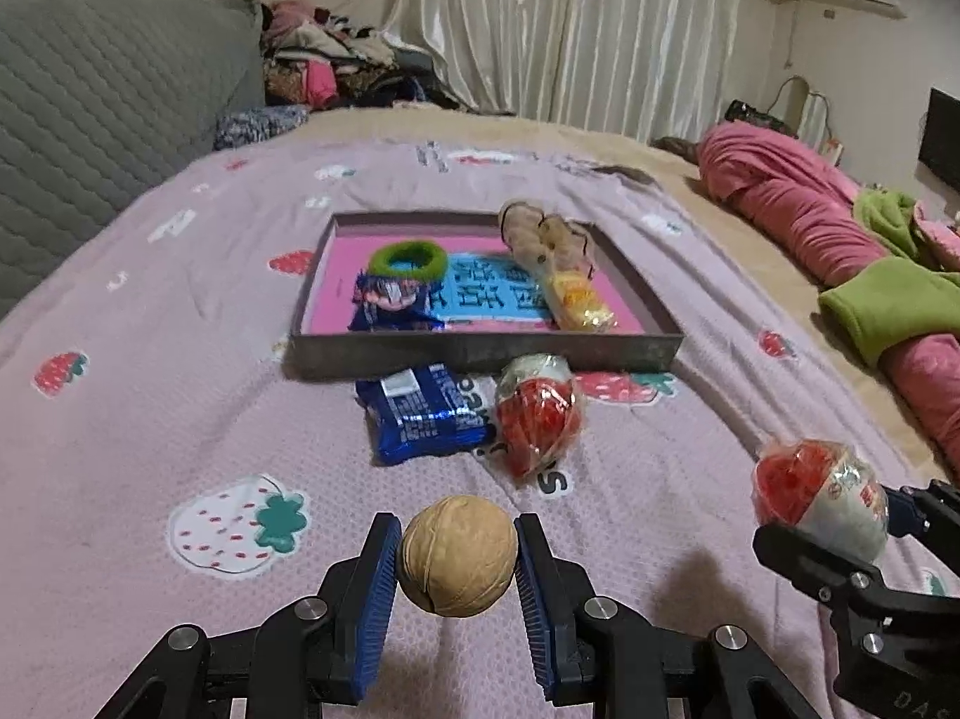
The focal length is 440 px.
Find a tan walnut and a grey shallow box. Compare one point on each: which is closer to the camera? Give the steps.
Tan walnut: at (459, 555), depth ≈ 10.0 cm
Grey shallow box: at (489, 354), depth ≈ 30.7 cm
Compare the depths: 10.0 < 30.7
Answer: tan walnut
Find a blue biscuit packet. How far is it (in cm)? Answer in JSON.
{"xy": [422, 414], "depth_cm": 24.9}
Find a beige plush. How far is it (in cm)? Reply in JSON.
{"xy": [542, 235], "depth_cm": 40.9}
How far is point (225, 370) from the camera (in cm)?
28.2
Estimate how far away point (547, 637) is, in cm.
7.5
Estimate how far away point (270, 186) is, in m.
0.55
